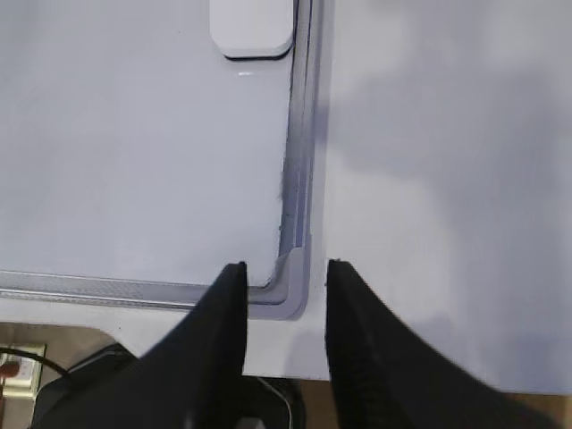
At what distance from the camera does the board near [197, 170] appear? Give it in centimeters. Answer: Roughly 33 centimeters from the viewpoint.
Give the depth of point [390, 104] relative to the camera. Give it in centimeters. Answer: That's 34 centimeters.
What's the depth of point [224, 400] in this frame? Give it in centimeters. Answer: Roughly 9 centimeters from the viewpoint.
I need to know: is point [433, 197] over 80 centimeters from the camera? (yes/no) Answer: No.
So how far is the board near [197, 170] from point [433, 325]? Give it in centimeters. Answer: I get 20 centimeters.
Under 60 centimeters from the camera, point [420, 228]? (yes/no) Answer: Yes.
